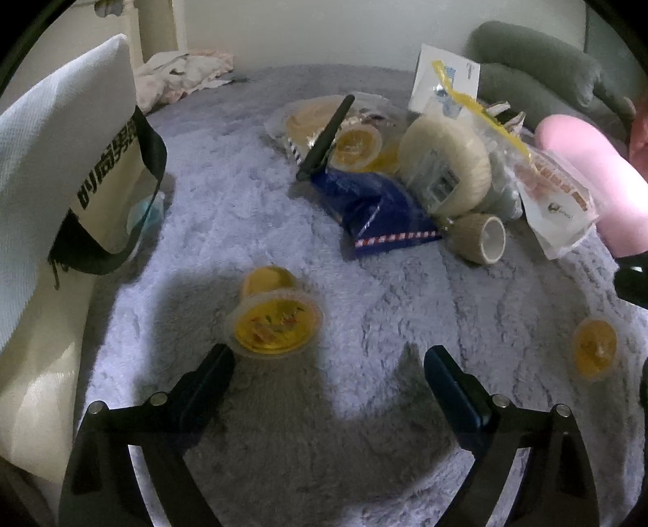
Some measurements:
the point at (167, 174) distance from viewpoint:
212 mm.
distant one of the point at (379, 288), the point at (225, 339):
The point at (379, 288).
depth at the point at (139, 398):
88 mm.
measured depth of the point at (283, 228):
159 mm.
